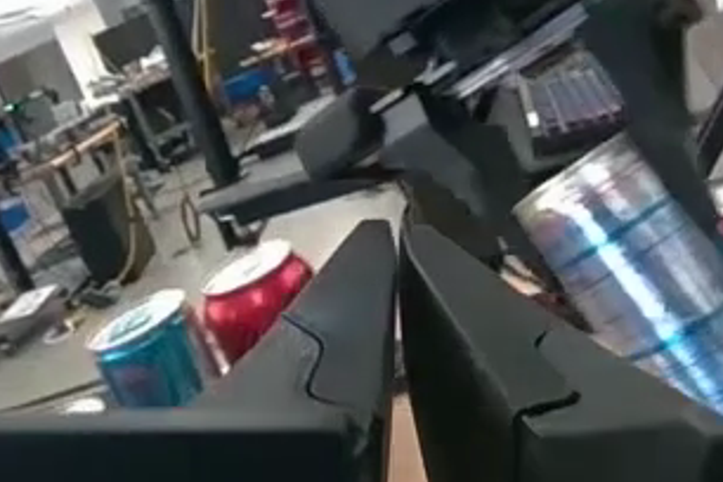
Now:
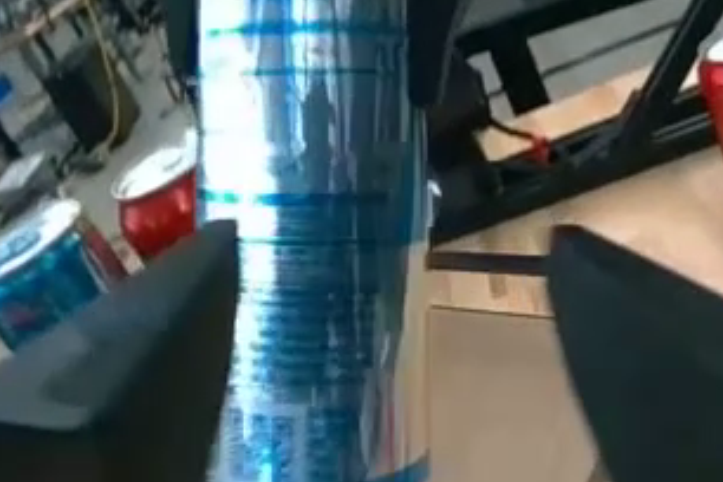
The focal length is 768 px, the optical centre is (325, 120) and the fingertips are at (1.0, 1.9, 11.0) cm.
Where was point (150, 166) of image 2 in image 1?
[232, 271]
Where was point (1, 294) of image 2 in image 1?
[121, 357]
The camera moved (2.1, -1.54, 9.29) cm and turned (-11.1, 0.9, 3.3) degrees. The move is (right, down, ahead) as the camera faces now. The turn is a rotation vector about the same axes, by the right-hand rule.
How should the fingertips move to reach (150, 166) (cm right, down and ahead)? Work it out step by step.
Same point in image 1: (232, 271)
Lens distortion: small
Corrected for the turn = (232, 271) rotated by (11.1, -0.9, -3.3) degrees = (226, 126)
Shift in x = 226 - 150 = 76 px
Pixels from centre = 226 - 325 = -99 px
Depth = (focal length * move right - pixels from centre * move ahead) / shift = (768 * 2.1 - (-99) * 9.29) / 76 = (1612.8 - (-919.71)) / 76 = 2532.51 / 76 = 33.3 cm
Right of the camera = (x - centre x) * depth / focal length = (150 - 325) * 33.3 / 768 = -7.6 cm
Down from the camera = (y - centre y) * depth / focal length = (166 - 120) * 33.3 / 768 = 2.0 cm
From the fingertips = (right, down, depth) - fingertips = (-7.6, 2.0, 33.3) - (1.0, 1.9, 11.0) = (-8.6, 0.1, 22.3) cm
If I closed now, would that point be between the fingertips? no
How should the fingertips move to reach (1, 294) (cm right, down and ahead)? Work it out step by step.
Same point in image 1: (121, 357)
Lens distortion: small
Corrected for the turn = (121, 357) rotated by (11.1, -0.9, -3.3) degrees = (126, 213)
Shift in x = 126 - 1 = 125 px
Pixels from centre = 126 - 325 = -199 px
Depth = (focal length * move right - pixels from centre * move ahead) / shift = (768 * 2.1 - (-199) * 9.29) / 125 = (1612.8 - (-1848.71)) / 125 = 3461.51 / 125 = 27.7 cm
Right of the camera = (x - centre x) * depth / focal length = (1 - 325) * 27.7 / 768 = -11.7 cm
Down from the camera = (y - centre y) * depth / focal length = (294 - 120) * 27.7 / 768 = 6.3 cm
From the fingertips = (right, down, depth) - fingertips = (-11.7, 6.3, 27.7) - (1.0, 1.9, 11.0) = (-12.7, 4.4, 16.7) cm
If I closed now, would that point be between the fingertips? no
